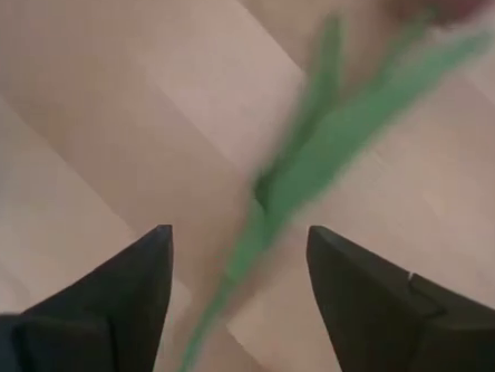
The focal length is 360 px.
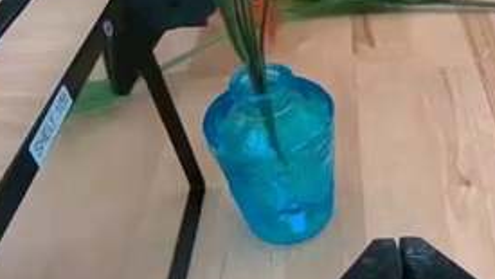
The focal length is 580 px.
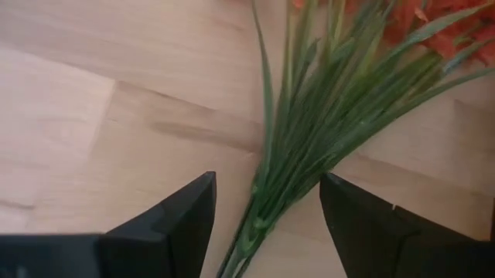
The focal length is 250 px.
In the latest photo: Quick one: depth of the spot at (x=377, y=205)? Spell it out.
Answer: three inches
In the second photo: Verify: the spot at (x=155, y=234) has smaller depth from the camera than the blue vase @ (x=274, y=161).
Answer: no
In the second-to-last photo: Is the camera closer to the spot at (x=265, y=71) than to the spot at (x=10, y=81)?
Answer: no
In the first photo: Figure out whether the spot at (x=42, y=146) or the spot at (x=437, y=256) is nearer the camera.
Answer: the spot at (x=42, y=146)
